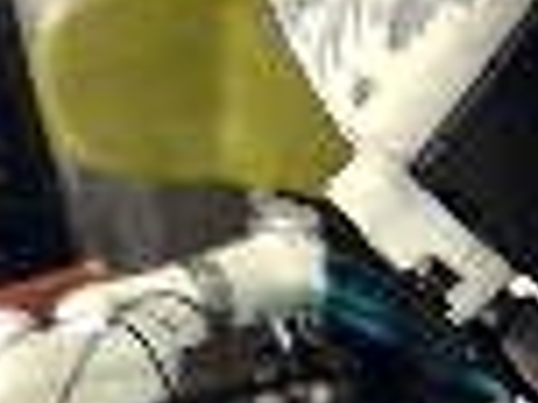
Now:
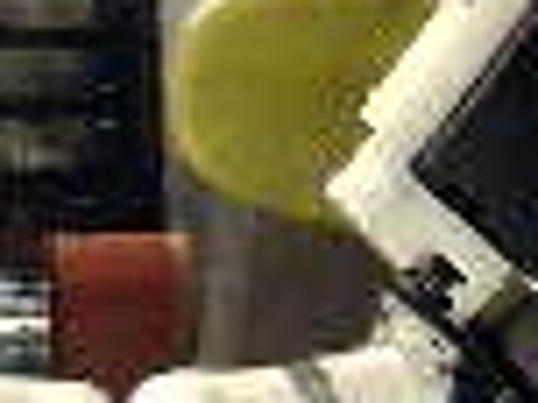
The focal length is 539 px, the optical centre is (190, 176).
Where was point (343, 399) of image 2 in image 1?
[234, 280]
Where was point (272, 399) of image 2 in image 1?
[175, 292]
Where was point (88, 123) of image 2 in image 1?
out of view
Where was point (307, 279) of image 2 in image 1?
hidden
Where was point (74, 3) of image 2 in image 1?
out of view
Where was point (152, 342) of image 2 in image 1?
hidden
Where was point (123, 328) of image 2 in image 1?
hidden
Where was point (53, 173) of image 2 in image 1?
out of view
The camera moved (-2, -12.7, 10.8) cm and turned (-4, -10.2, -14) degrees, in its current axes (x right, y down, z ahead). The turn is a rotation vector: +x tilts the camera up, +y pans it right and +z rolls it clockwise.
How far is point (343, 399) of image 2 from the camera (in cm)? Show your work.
In image 1: (234, 280)
Lens distortion: too large to triangulate
Estimated depth ≈ 52.3 cm
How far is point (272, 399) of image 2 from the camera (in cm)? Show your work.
In image 1: (175, 292)
Lens distortion: too large to triangulate
Estimated depth ≈ 50.5 cm
